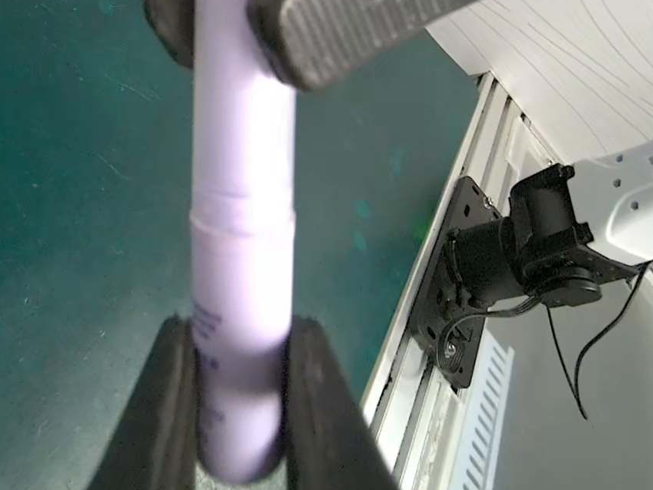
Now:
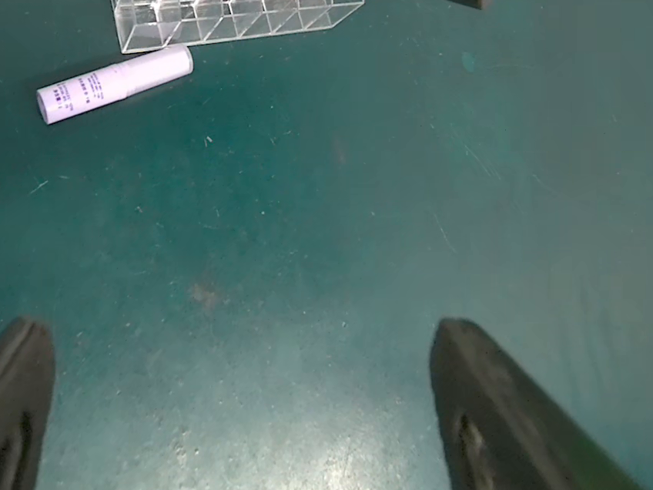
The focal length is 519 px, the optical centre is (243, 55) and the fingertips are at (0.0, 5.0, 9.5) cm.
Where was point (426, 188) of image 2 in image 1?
[88, 137]
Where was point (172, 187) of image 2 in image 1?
out of view
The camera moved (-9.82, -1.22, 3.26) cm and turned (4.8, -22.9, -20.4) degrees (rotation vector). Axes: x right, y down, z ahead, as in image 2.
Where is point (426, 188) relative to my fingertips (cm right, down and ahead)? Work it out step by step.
In image 1: (88, 137)
Lens distortion: small
Without the rotation = (88, 137) rotated by (-4.8, 22.9, 20.4) degrees = (269, 156)
Shift in x = 269 - 426 = -157 px
Pixels from centre = 269 - 243 = 26 px
Depth = (focal length · move right - pixels from centre · move ahead) / shift = (519 · (-9.82) - 26 · 3.26) / (-157) = (-5096.58 - 84.76) / (-157) = -5181.34 / (-157) = 33.0 cm
Right of the camera ≈ 11.7 cm
Down from the camera ≈ 7.9 cm
Offset = (right, down, depth) - fingertips = (11.7, 7.9, 33.0) - (0.0, 5.0, 9.5) = (11.7, 2.9, 23.5) cm
Is that point where the fingertips would close? no
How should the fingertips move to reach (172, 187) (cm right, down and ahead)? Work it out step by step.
In image 1: out of view, so can't triangulate
Depth by eye ≈ 26.9 cm
Right of the camera ≈ -3.7 cm
Down from the camera ≈ 6.4 cm
Offset = (right, down, depth) - fingertips = (-3.7, 6.4, 26.9) - (0.0, 5.0, 9.5) = (-3.7, 1.4, 17.4) cm
Is that point where the fingertips would close? no
